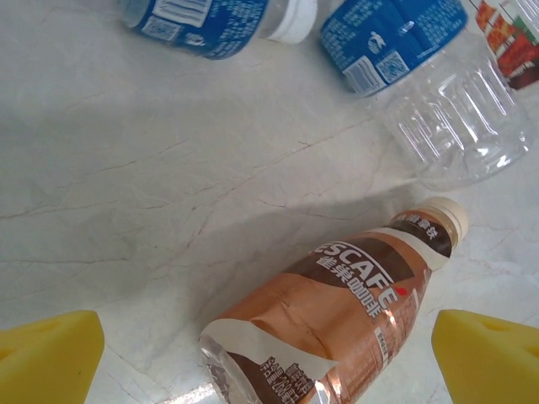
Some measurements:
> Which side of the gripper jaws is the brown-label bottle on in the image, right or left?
right
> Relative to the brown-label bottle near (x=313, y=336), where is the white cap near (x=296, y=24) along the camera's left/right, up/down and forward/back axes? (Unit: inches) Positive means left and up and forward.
[0.1, 5.5, 1.9]
